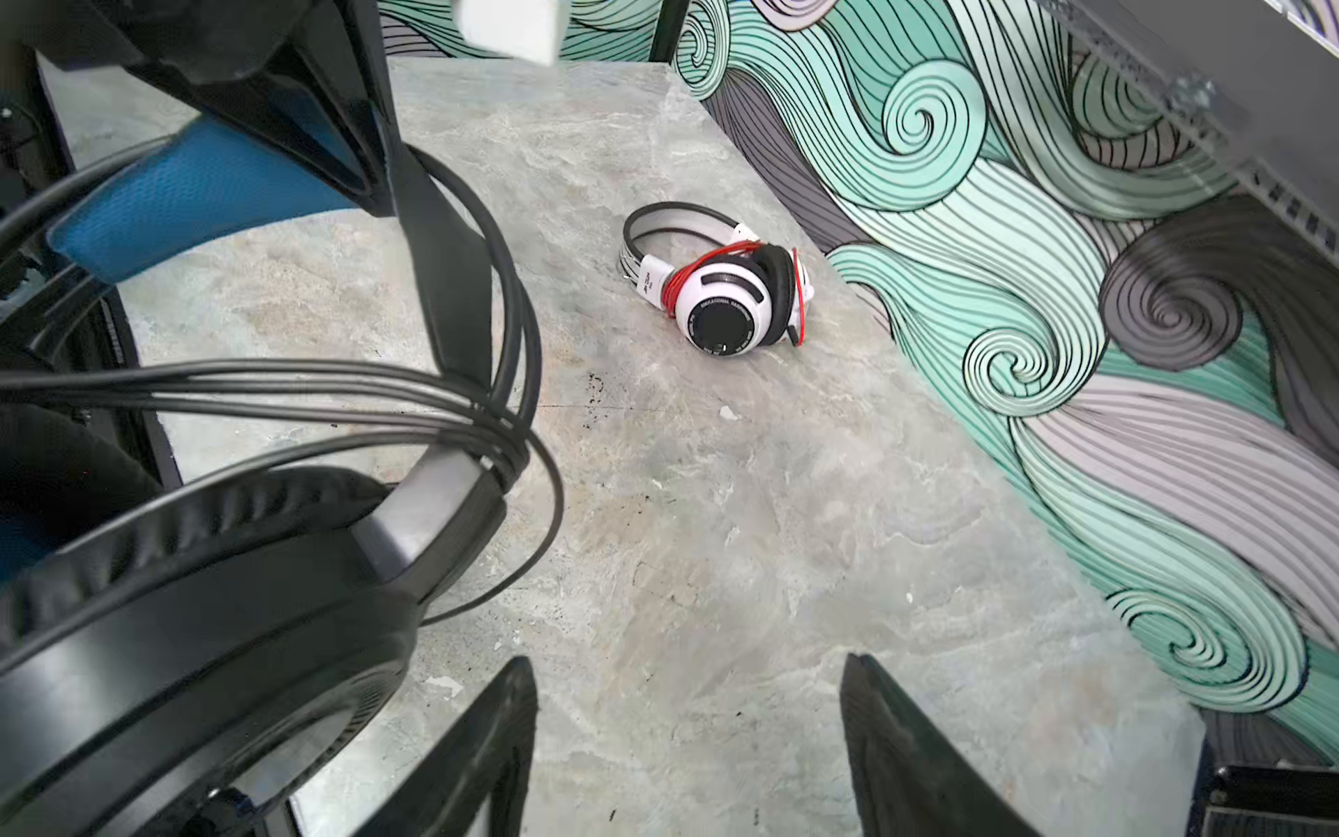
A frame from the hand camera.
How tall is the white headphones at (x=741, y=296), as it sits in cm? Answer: 9.8 cm.
